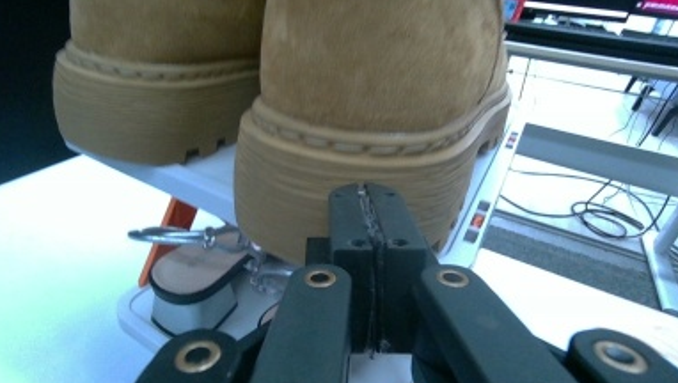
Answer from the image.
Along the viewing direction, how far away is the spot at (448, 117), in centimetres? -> 14.0 centimetres.
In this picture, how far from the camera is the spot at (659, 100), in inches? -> 105.4 inches.
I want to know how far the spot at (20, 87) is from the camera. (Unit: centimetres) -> 106.9 centimetres.
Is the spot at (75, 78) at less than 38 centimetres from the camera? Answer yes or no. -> Yes.
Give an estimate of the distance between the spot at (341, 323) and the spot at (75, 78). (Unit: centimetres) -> 17.2 centimetres.
